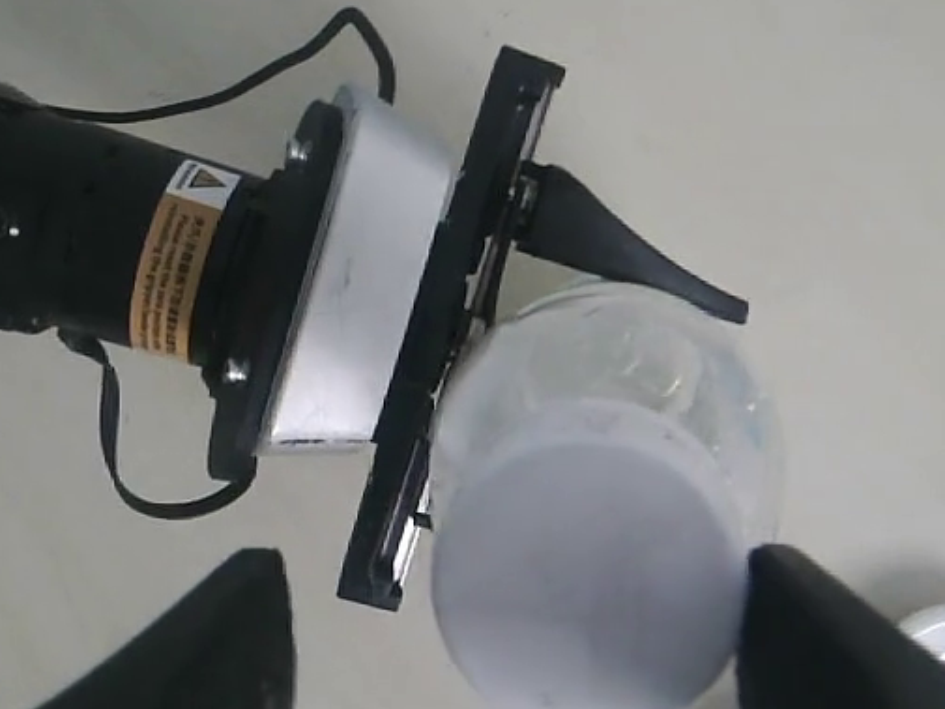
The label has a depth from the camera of 241 mm.
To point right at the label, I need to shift 81 mm to the left and 28 mm up.
